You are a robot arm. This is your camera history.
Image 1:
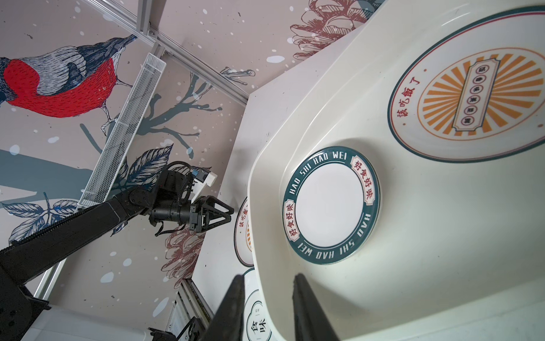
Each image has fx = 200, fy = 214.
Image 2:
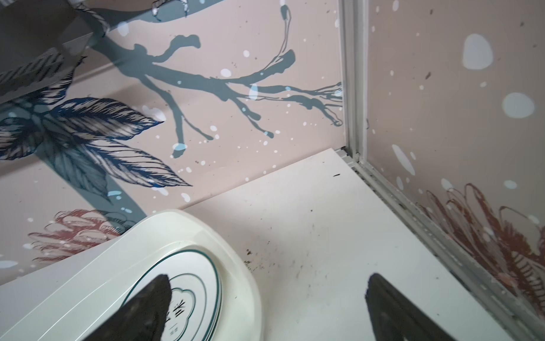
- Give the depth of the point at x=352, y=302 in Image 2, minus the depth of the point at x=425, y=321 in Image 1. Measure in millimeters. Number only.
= 124
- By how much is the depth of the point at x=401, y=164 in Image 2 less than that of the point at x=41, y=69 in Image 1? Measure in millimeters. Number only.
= 137
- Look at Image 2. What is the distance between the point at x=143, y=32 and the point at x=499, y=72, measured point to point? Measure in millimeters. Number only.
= 472
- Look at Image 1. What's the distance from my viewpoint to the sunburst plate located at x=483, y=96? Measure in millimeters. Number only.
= 239
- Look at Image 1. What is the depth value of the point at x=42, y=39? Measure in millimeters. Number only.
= 532
